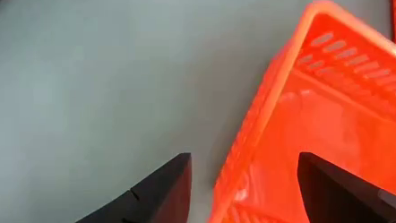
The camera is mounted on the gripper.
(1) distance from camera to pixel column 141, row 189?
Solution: Approximately 7.8 cm.
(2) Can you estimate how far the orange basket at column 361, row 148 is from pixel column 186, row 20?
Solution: Approximately 13.6 cm.
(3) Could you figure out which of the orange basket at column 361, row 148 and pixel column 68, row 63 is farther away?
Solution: The orange basket at column 361, row 148.
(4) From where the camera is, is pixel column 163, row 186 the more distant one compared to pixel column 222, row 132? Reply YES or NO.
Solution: NO.
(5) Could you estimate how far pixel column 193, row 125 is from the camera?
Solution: Approximately 16.6 cm.
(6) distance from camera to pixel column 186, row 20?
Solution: Approximately 16.4 cm.
